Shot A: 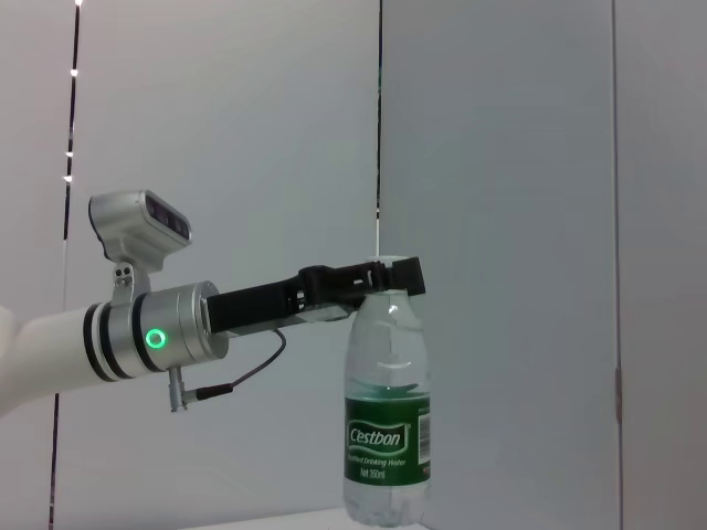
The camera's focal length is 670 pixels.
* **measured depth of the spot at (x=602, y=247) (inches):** 24.2
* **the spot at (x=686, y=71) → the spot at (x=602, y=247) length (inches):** 6.4
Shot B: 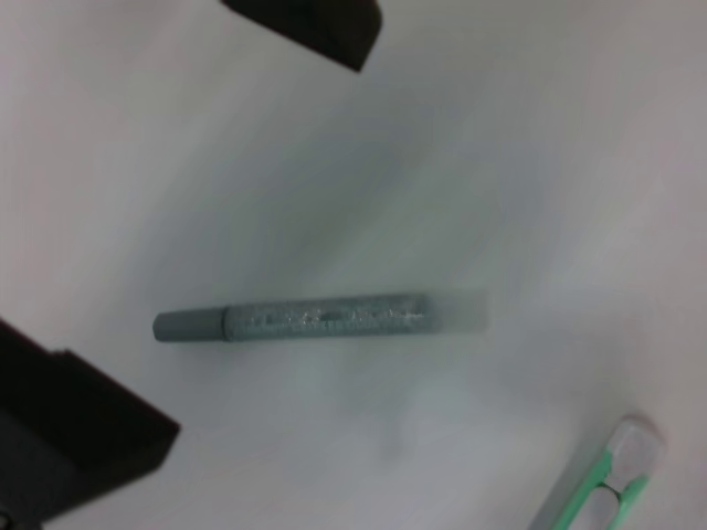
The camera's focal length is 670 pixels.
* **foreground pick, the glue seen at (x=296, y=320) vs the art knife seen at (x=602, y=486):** art knife
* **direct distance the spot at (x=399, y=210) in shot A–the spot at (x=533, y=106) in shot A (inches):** 10.2
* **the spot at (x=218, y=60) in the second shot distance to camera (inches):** 10.8
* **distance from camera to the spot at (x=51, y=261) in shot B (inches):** 11.7
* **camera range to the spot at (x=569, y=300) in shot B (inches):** 8.8
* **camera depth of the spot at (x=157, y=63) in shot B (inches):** 11.2
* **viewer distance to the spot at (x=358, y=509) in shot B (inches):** 9.6
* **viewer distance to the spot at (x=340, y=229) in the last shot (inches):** 9.9
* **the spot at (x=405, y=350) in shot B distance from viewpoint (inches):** 9.5
